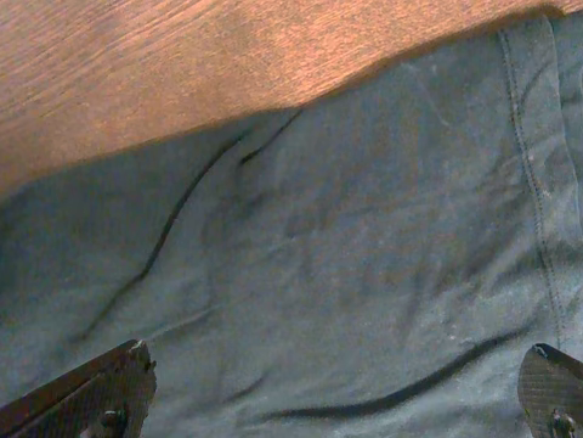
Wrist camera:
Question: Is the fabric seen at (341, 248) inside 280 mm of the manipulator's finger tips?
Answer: yep

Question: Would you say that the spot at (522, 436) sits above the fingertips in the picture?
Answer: nope

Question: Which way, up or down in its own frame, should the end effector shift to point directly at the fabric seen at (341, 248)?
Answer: down

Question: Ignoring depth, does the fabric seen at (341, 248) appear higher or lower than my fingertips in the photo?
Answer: higher

